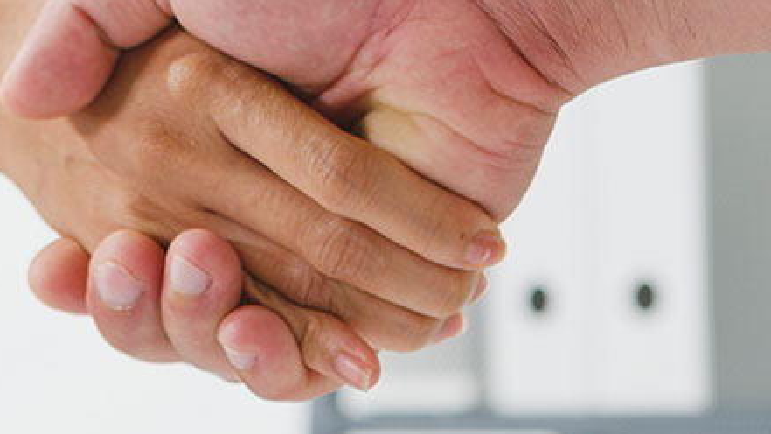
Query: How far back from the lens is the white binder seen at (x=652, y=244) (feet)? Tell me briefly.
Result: 5.9 feet from the camera.
